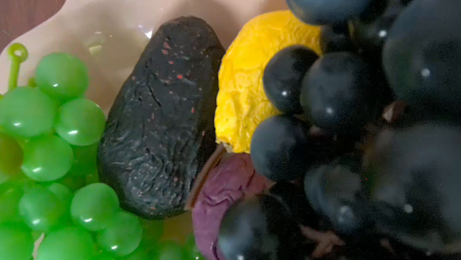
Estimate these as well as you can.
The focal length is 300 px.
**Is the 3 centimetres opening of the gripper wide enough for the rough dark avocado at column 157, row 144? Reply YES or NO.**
NO

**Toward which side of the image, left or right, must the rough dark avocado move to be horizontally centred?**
right

